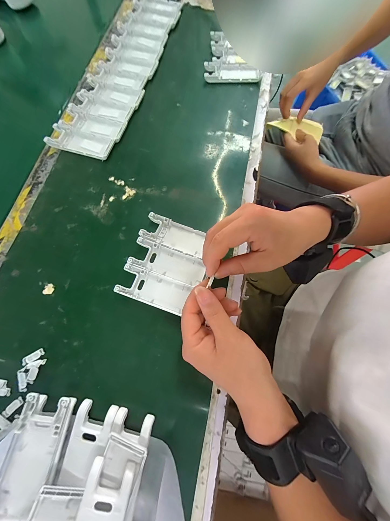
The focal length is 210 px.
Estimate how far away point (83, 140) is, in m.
0.33
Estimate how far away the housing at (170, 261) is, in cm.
27.5
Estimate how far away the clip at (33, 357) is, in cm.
23.5
